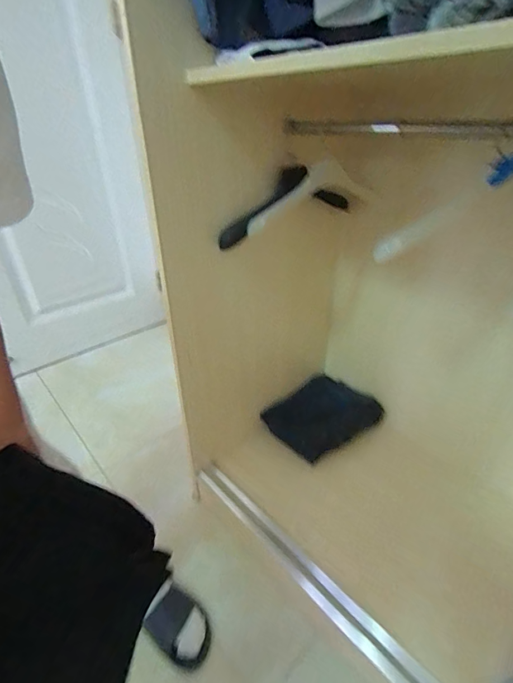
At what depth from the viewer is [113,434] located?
1528 mm

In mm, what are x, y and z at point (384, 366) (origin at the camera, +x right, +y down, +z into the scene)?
(450, 88, 1274)

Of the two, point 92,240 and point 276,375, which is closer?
point 276,375

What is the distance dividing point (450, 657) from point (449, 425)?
59.0 centimetres

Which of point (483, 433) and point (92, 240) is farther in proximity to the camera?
point (92, 240)

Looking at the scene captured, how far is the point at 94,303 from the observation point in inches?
80.11

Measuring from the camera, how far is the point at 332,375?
1.382 m

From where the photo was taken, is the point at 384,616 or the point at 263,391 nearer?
the point at 384,616

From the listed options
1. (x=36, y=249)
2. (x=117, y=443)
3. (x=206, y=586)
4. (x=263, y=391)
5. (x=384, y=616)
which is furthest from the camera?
(x=36, y=249)

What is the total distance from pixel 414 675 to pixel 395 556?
0.792 feet

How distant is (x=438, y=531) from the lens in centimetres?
97.6

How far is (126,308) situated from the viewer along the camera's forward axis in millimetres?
2127

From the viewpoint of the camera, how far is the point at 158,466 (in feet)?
4.627

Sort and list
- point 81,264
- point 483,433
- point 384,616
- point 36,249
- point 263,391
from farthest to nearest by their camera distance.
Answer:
point 81,264
point 36,249
point 263,391
point 483,433
point 384,616

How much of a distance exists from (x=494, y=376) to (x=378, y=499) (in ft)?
1.602

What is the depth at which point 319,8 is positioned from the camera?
1.854 feet

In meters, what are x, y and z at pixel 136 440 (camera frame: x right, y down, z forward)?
(-0.501, 0.413, 1.504)

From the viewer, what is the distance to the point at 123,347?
6.914 feet

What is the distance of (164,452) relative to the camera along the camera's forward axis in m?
1.462

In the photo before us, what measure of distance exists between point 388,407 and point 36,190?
1.805 metres

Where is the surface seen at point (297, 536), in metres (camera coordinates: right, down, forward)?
(0.106, 0.512, 0.948)

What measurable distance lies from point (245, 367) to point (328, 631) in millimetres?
771

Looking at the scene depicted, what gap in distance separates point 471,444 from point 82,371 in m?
1.779
